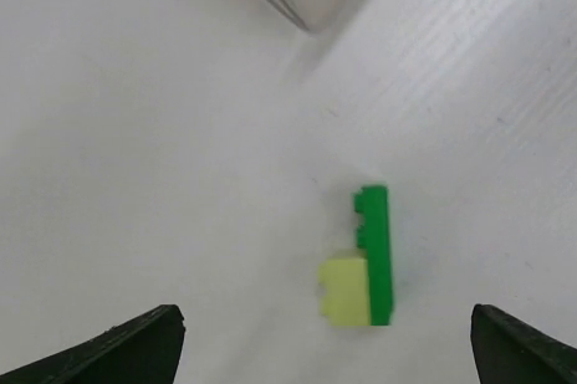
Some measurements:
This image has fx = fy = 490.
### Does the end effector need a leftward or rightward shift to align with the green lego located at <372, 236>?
Right

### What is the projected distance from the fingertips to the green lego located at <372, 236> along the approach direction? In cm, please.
6.5 cm

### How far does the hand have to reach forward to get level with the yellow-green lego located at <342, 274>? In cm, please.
5.4 cm

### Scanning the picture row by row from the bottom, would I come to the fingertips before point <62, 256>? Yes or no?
Yes

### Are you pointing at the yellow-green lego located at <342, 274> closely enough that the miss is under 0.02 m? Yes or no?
No

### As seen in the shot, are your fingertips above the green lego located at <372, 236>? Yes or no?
No

